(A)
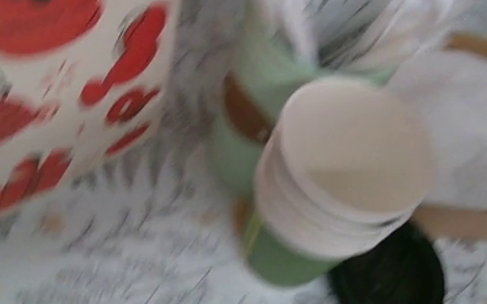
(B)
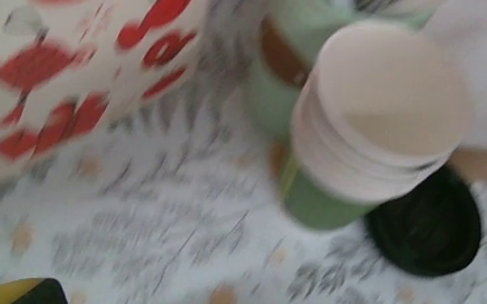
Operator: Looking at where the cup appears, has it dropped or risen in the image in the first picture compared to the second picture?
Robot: dropped
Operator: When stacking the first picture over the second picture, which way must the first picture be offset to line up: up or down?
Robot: up
